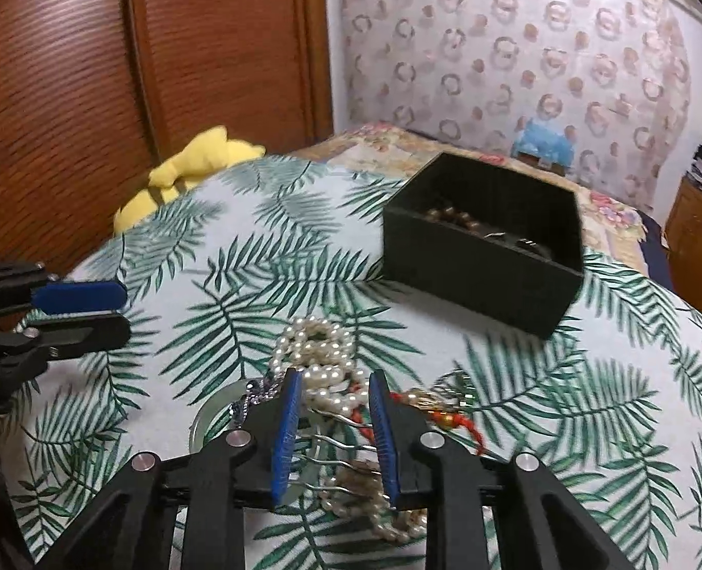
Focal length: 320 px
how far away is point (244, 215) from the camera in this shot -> 11.9 in
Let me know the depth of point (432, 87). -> 67.4 in
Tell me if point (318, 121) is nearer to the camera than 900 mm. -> no
